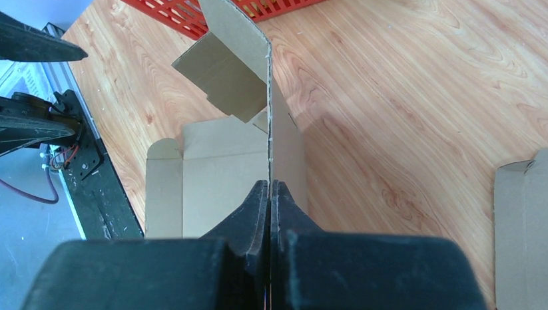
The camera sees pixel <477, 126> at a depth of 13.1 inches.
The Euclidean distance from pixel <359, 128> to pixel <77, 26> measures 26.0 inches.
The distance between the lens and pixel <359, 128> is 15.0 inches.
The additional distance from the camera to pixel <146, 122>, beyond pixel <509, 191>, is 8.4 inches.
